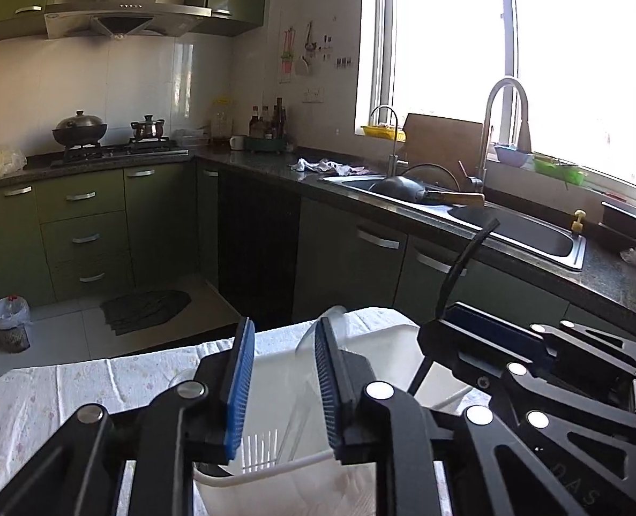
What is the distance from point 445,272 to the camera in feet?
2.183

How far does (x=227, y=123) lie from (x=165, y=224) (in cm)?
91.1

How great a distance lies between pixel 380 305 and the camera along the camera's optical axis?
856 millimetres

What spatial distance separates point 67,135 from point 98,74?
0.554 m

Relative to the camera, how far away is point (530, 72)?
3.033ft

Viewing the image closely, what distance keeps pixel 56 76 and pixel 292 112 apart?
1494 mm

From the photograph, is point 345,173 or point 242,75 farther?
point 242,75

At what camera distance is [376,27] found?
1331 mm

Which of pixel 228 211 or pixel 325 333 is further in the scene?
pixel 228 211

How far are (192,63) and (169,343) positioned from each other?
70.59 inches

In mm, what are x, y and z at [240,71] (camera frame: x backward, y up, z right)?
(-1958, 1276, -503)

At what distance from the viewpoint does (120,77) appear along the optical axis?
155.4 centimetres

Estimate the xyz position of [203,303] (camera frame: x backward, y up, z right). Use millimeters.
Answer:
(-1710, -250, -616)

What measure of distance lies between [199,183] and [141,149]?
0.418 meters

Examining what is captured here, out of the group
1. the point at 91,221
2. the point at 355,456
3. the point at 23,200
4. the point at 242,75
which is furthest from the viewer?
the point at 242,75

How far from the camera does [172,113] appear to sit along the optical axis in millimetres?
1890

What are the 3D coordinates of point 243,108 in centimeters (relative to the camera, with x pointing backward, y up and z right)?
(-201.3, 100.1, -48.3)

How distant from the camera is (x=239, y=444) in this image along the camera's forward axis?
7.4 cm

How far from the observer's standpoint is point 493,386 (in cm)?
10.6

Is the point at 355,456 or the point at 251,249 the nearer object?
the point at 355,456

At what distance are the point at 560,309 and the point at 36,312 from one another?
2.077 metres

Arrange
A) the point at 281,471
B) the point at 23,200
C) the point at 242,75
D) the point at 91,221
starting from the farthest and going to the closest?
the point at 242,75, the point at 91,221, the point at 23,200, the point at 281,471

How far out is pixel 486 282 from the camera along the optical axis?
612 mm
